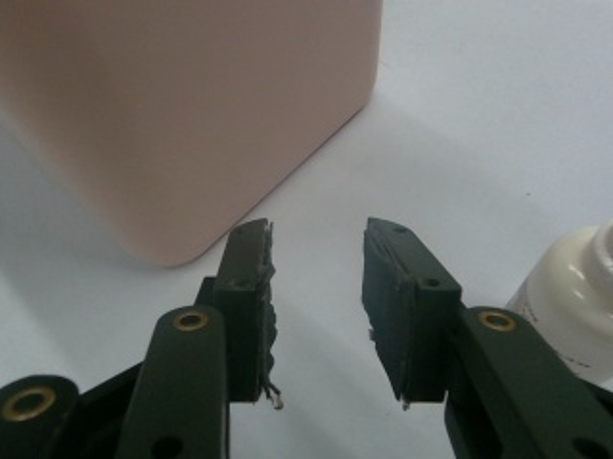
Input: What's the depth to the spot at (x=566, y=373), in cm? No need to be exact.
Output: 6 cm
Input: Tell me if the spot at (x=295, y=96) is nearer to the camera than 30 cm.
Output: Yes
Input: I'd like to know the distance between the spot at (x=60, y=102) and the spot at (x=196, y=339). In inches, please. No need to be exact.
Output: 3 in
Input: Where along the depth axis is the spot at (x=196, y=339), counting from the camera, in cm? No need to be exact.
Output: 6 cm
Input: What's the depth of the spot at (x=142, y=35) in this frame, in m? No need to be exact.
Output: 0.10 m
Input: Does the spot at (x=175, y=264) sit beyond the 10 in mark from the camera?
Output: No
